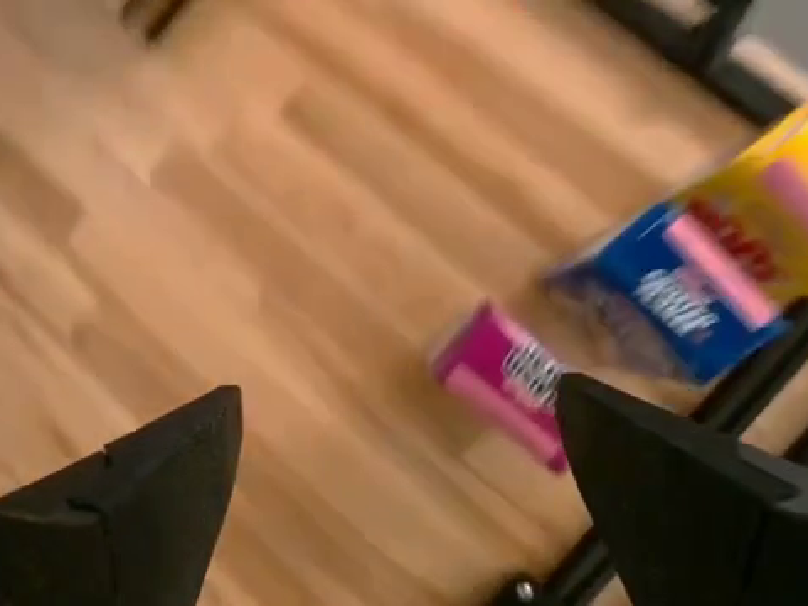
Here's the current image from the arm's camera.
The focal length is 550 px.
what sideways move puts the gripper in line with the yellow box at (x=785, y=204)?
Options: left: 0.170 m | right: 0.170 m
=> right: 0.170 m
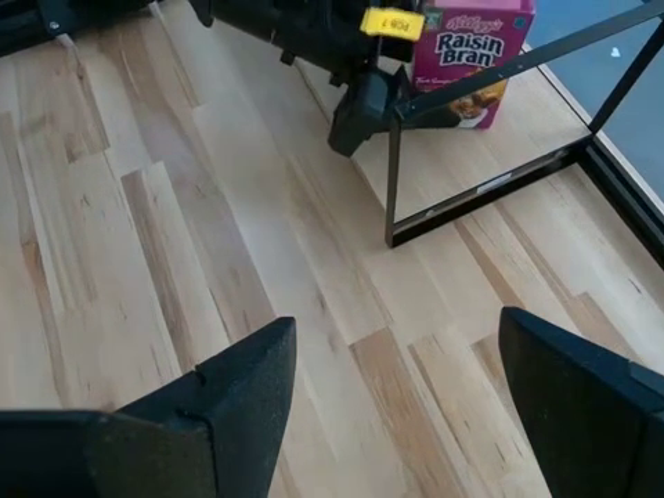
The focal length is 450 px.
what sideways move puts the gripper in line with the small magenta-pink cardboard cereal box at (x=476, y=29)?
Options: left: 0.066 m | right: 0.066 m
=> right: 0.066 m
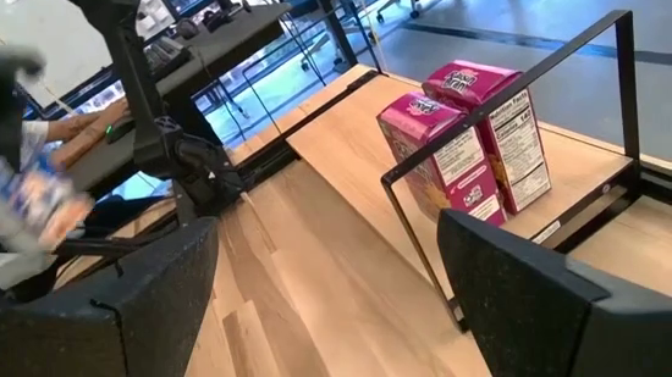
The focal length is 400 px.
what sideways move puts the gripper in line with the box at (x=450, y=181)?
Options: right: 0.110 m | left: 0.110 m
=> right: 0.110 m
